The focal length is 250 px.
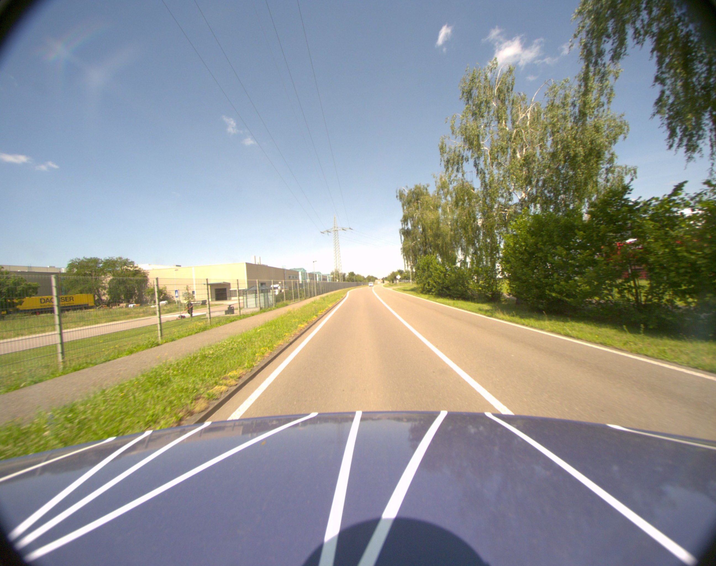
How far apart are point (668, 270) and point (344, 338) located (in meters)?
7.75

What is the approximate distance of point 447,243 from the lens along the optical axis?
827 inches

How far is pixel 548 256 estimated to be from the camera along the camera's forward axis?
383 inches

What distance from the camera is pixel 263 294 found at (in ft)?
52.5

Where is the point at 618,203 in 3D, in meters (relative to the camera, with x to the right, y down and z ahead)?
(7.37, -2.34, 7.14)

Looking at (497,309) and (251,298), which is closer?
(497,309)

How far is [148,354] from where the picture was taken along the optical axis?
666cm

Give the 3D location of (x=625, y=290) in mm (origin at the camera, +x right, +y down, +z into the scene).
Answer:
(7253, 140, 6859)

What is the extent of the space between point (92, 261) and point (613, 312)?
89815mm

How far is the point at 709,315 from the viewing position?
17.9 feet

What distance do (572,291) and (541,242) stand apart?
2867 mm

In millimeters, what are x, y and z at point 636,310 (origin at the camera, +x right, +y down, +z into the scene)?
(8248, 740, 7491)

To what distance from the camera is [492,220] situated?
1304 cm

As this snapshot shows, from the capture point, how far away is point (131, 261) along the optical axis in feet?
223

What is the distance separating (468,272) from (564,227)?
413 inches

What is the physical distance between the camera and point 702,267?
481cm

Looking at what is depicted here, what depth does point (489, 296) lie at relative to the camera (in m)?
15.2

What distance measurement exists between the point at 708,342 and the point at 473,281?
520 inches

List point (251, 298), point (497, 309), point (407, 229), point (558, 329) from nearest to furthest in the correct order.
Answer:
1. point (558, 329)
2. point (497, 309)
3. point (251, 298)
4. point (407, 229)

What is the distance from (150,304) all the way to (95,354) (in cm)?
559

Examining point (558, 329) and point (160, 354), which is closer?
point (160, 354)

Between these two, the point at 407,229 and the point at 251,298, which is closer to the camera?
the point at 251,298

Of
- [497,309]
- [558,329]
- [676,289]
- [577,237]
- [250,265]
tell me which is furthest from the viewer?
[250,265]
